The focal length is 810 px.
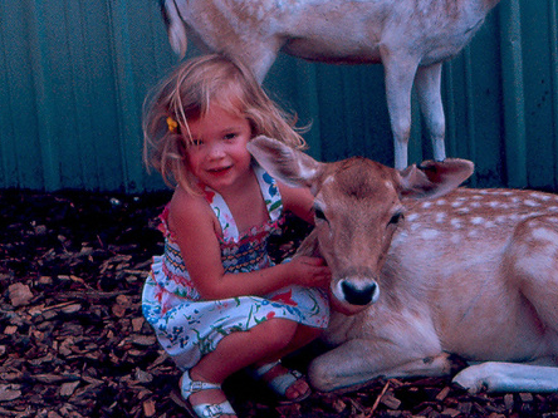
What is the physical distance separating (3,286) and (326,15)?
2496 mm

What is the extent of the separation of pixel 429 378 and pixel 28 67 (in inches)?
205

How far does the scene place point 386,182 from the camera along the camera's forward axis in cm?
283

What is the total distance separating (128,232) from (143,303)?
2.16 m

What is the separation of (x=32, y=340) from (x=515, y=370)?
6.80 feet

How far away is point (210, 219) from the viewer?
2831mm

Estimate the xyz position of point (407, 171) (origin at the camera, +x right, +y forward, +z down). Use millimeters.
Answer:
(459, 2865, -134)

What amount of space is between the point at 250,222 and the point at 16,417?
3.56ft

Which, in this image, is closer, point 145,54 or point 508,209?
point 508,209

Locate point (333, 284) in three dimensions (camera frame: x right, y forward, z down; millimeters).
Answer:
(178, 2635, 246)

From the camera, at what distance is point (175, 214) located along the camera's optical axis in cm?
284

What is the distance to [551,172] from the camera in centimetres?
619

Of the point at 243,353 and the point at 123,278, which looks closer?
the point at 243,353

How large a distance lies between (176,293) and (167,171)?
0.46 m

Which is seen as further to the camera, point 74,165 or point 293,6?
point 74,165

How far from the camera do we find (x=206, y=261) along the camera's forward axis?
9.20 ft

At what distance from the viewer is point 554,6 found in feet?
19.4

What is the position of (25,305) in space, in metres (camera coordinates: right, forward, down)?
(-1.24, 4.03, 0.47)

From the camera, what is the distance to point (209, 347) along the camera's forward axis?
2.87 meters

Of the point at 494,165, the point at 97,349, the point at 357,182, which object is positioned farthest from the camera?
the point at 494,165

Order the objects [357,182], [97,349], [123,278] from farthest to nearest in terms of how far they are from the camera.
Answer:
[123,278] > [97,349] > [357,182]

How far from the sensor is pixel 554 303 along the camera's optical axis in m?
2.91

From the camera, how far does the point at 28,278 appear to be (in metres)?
4.44
